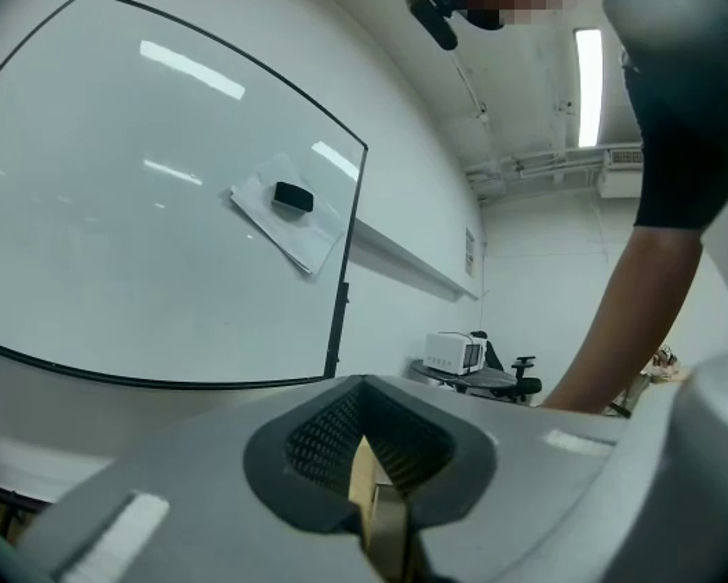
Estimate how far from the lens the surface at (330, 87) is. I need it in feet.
2.6 feet
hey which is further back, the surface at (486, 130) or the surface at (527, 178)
the surface at (527, 178)
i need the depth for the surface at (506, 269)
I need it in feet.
8.9 feet
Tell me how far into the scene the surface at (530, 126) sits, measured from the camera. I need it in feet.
5.2 feet
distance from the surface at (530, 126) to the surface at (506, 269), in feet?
6.4 feet
